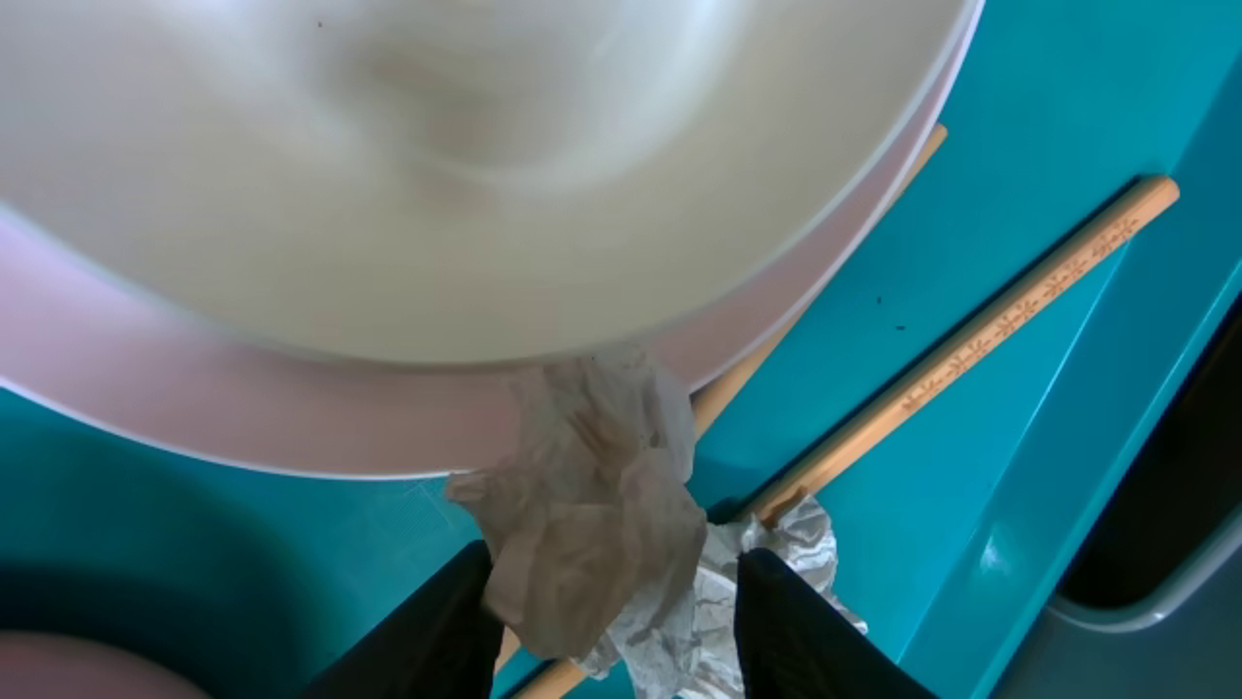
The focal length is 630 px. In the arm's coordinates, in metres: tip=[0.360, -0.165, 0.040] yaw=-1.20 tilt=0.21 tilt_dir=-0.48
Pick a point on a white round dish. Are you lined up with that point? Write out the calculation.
White round dish: at (486, 195)
Where the gripper would land: (616, 574)
Gap right in the picture ~ -0.018 m
Gap up in the picture ~ 0.052 m
Picture right, in the arm's axes = (cos(yaw), sin(yaw)) = (cos(-1.20), sin(-1.20)) = (0.362, -0.932)
Picture up, in the arm's axes = (-sin(yaw), cos(yaw)) = (0.932, 0.362)
Move = gap right * picture right + gap up * picture up = -0.018 * (0.362, -0.932) + 0.052 * (0.932, 0.362) = (0.042, 0.036) m
New position = tip + move = (0.360, -0.165) + (0.042, 0.036) = (0.402, -0.129) m
Length of the move = sqrt(0.042**2 + 0.036**2) = 0.055 m
Lined up (within 0.02 m)? 0.055 >= 0.02, so no
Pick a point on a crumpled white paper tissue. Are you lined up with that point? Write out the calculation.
Crumpled white paper tissue: at (583, 525)
Where the gripper would land: (616, 574)
Gap right in the picture ~ -0.005 m
Gap up in the picture ~ 0.014 m
Picture right, in the arm's axes = (cos(yaw), sin(yaw)) = (cos(-1.20), sin(-1.20)) = (0.362, -0.932)
Picture up, in the arm's axes = (-sin(yaw), cos(yaw)) = (0.932, 0.362)
Move = gap right * picture right + gap up * picture up = -0.005 * (0.362, -0.932) + 0.014 * (0.932, 0.362) = (0.011, 0.010) m
New position = tip + move = (0.360, -0.165) + (0.011, 0.010) = (0.371, -0.155) m
Length of the move = sqrt(0.011**2 + 0.010**2) = 0.015 m
Lined up (within 0.02 m)? 0.015 < 0.02, so yes
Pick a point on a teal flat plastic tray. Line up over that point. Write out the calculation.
Teal flat plastic tray: at (1107, 98)
Where the gripper would land: (616, 574)
Gap right in the picture ~ 0.107 m
Gap up in the picture ~ 0.072 m
Picture right, in the arm's axes = (cos(yaw), sin(yaw)) = (cos(-1.20), sin(-1.20)) = (0.362, -0.932)
Picture up, in the arm's axes = (-sin(yaw), cos(yaw)) = (0.932, 0.362)
Move = gap right * picture right + gap up * picture up = 0.107 * (0.362, -0.932) + 0.072 * (0.932, 0.362) = (0.106, -0.074) m
New position = tip + move = (0.360, -0.165) + (0.106, -0.074) = (0.466, -0.239) m
Length of the move = sqrt(0.106**2 + (-0.074)**2) = 0.129 m
Lined up to begin with (within 0.02 m)? 0.129 >= 0.02, so no
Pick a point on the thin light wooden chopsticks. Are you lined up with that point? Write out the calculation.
Thin light wooden chopsticks: at (1010, 311)
Where the gripper would land: (616, 574)
Gap right in the picture ~ 0.092 m
Gap up in the picture ~ 0.027 m
Picture right, in the arm's axes = (cos(yaw), sin(yaw)) = (cos(-1.20), sin(-1.20)) = (0.362, -0.932)
Picture up, in the arm's axes = (-sin(yaw), cos(yaw)) = (0.932, 0.362)
Move = gap right * picture right + gap up * picture up = 0.092 * (0.362, -0.932) + 0.027 * (0.932, 0.362) = (0.058, -0.076) m
New position = tip + move = (0.360, -0.165) + (0.058, -0.076) = (0.418, -0.241) m
Length of the move = sqrt(0.058**2 + (-0.076)**2) = 0.096 m
Lined up (within 0.02 m)? 0.096 >= 0.02, so no
